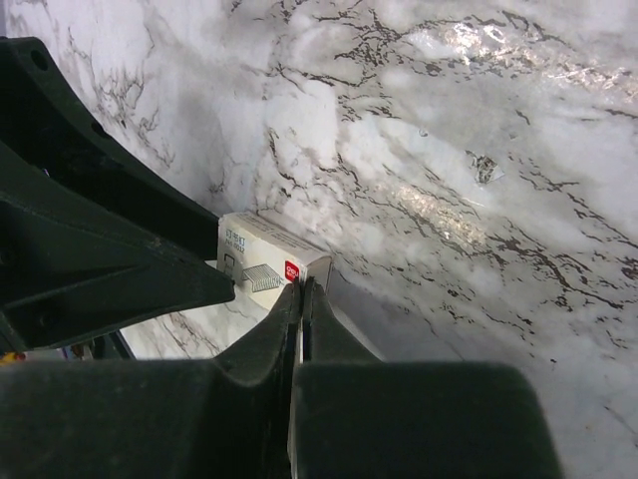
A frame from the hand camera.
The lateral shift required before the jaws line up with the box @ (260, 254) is 1.9 centimeters left.
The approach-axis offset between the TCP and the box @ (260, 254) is 1.8 centimeters.
